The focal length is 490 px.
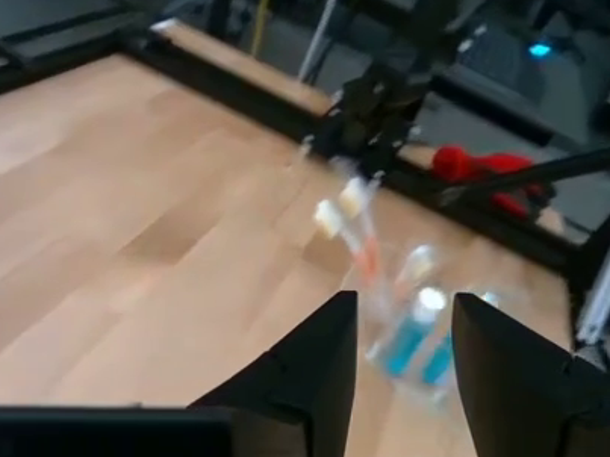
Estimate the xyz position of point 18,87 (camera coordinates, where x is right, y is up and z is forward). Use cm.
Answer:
(-32.9, 16.4, 60.1)

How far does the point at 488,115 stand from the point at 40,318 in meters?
0.849

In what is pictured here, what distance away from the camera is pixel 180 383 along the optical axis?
0.387 m

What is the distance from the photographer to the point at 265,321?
1.488 feet

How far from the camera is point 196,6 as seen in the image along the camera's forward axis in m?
3.050

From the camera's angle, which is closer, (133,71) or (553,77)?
(133,71)

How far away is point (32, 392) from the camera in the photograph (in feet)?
1.163

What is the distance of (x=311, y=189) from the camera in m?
0.627

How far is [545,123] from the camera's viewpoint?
0.913 metres

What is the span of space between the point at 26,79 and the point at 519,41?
1129mm

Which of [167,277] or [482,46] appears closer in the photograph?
[167,277]

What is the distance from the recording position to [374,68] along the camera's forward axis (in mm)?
603

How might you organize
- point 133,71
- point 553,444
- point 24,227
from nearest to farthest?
point 553,444, point 24,227, point 133,71

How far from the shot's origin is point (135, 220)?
0.502 m

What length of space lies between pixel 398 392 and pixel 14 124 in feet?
1.590

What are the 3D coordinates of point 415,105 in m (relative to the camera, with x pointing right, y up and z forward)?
(0.150, 0.167, 0.650)

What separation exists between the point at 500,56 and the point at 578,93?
23.9cm

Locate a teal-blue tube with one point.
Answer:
(409, 333)
